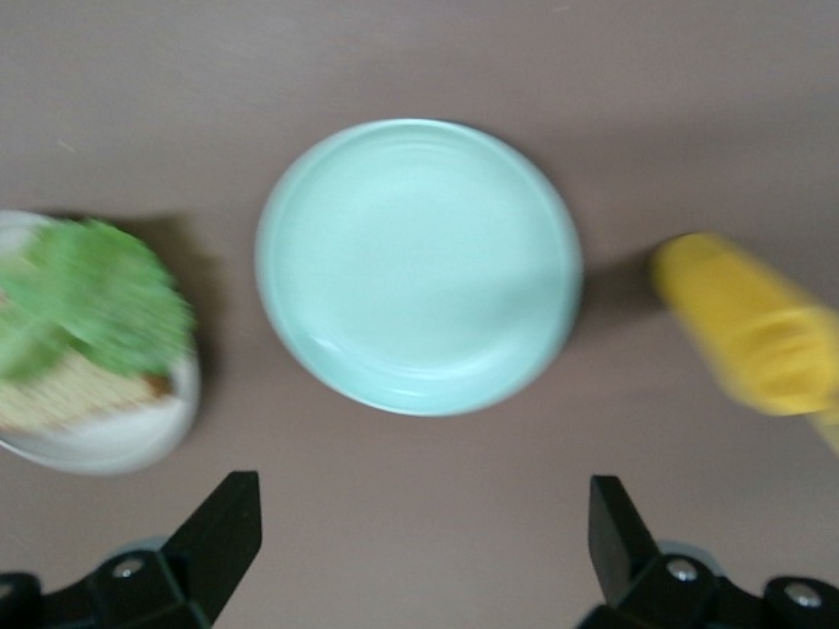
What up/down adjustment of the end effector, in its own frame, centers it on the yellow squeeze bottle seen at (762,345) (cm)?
Move the gripper 2.6 cm up.

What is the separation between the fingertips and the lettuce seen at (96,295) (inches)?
12.0 in from the fingertips.

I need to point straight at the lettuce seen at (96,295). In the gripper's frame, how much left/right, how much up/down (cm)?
It's 22.6 cm to the left and 2.9 cm up.

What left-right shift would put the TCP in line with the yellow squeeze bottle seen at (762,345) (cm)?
About 13.5 cm to the right, I think.

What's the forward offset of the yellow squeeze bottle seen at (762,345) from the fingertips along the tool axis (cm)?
7.2 cm along the approach axis.

